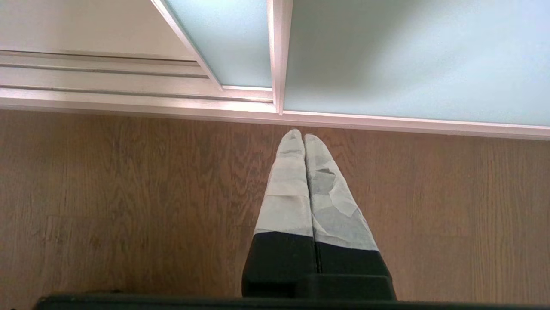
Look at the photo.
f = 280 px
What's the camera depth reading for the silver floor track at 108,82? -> 527 millimeters
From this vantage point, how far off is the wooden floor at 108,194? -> 587 millimeters
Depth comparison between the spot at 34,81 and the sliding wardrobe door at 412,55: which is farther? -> the spot at 34,81
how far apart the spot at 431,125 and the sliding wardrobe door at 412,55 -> 359 millimeters
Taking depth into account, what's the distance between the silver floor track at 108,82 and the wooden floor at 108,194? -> 237 millimeters
